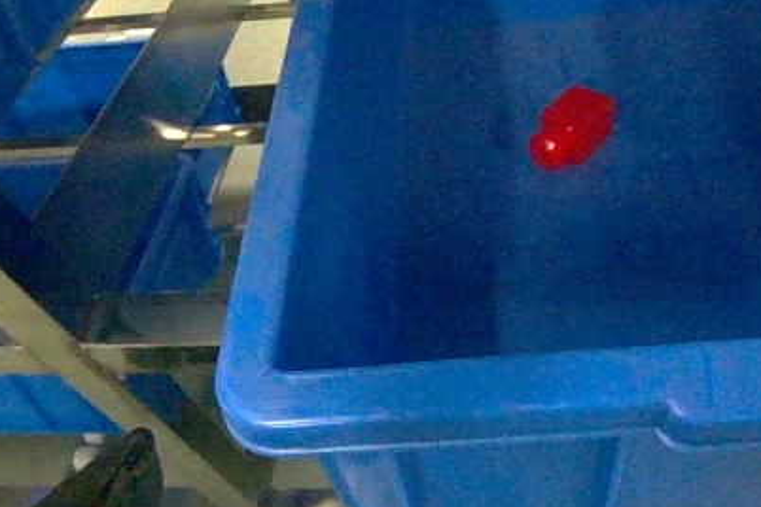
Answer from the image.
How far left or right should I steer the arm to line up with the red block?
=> Right by 9.4 centimeters
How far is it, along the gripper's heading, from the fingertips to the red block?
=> 40.4 centimeters
